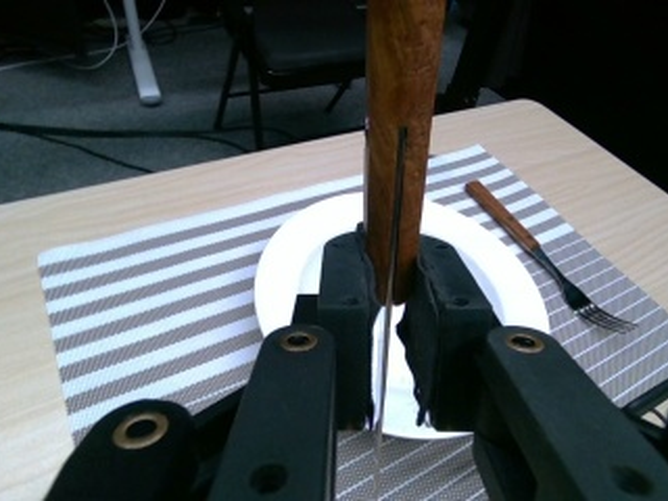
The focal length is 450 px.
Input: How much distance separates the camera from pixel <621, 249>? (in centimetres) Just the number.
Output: 42.9
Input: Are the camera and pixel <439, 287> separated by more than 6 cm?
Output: Yes.
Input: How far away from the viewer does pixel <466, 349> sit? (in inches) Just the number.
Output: 3.1
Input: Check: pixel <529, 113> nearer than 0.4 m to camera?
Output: No.
